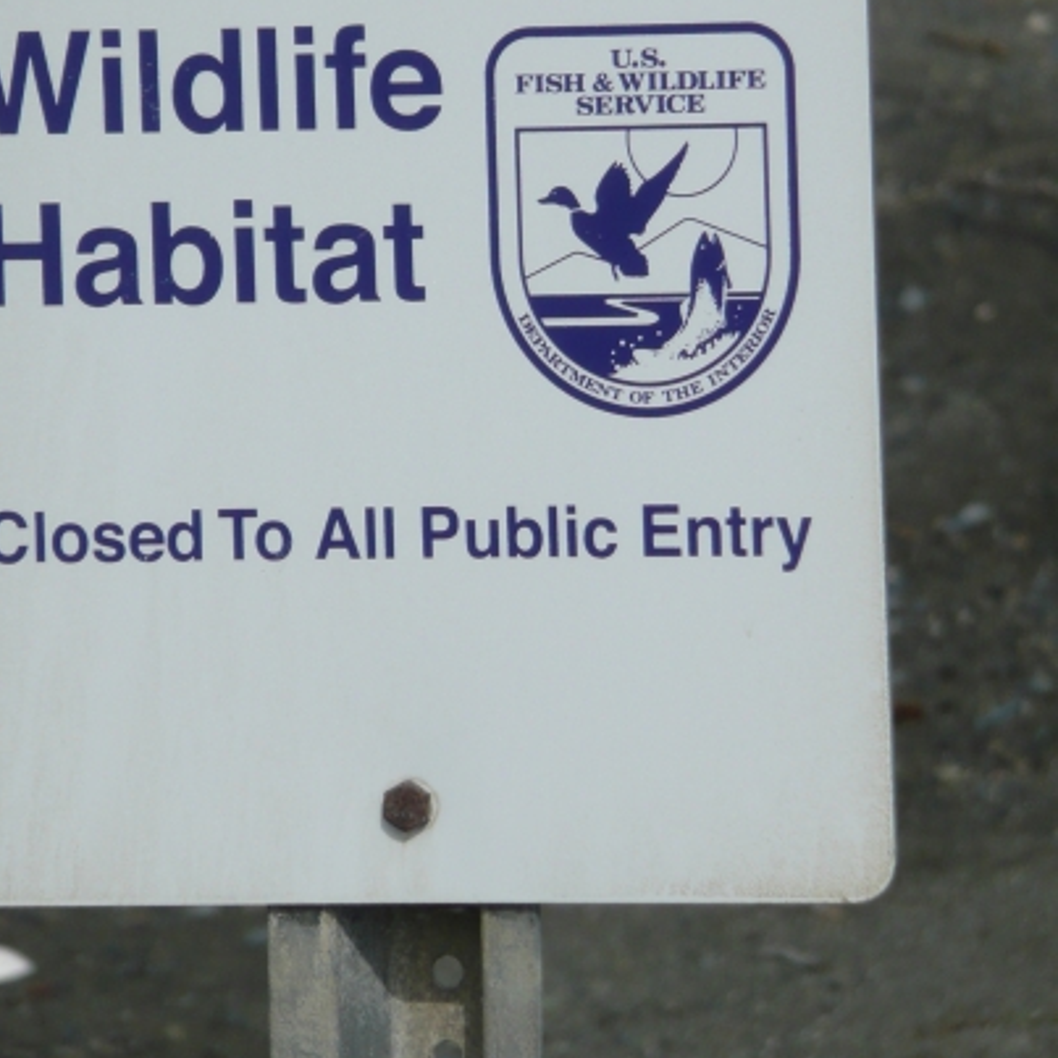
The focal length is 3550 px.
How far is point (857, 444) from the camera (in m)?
0.976
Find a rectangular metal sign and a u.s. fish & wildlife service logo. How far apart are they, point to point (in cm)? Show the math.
Rectangular metal sign: at (397, 258), depth ~ 98.3 cm
U.s. fish & wildlife service logo: at (644, 206), depth ~ 97.3 cm
Difference across the image ~ 6.9 cm
Depth difference = 98.3 - 97.3 = 1.0 cm
Distance = sqrt(difference across the image**2 + depth difference**2) = sqrt(6.9**2 + 1.0**2) = 7.0 cm
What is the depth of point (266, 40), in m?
0.989
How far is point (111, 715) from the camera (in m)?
0.991
